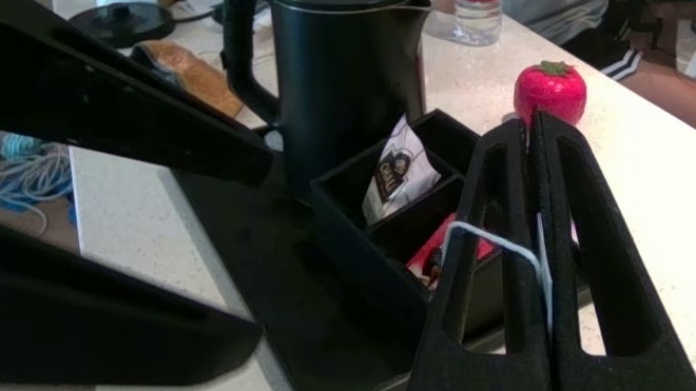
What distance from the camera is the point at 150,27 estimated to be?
3.199 feet

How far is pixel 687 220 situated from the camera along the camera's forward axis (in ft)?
1.798

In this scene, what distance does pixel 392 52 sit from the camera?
530 millimetres

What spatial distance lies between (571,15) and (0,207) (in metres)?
1.740

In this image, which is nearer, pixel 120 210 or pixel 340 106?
pixel 340 106

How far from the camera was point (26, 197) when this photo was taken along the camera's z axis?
2227 millimetres

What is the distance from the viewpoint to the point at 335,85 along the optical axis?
54.0 centimetres

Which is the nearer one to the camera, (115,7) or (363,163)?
(363,163)

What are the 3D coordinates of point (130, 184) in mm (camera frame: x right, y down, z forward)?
(-194, -11, 667)

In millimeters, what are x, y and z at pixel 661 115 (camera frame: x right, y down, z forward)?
(345, -88, 703)

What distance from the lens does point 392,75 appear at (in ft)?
1.774

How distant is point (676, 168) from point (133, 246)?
0.491 metres

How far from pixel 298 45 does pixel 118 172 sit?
0.247 m

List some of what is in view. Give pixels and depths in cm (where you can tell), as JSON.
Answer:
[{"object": "black tray", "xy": [271, 309]}, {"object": "black kettle", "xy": [345, 62], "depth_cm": 52.8}, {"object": "white packet", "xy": [392, 178], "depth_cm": 51.4}]

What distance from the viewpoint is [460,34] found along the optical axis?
90.7 centimetres

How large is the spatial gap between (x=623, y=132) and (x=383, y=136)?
0.285 m

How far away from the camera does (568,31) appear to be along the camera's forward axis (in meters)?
1.282

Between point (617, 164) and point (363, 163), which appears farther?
point (617, 164)
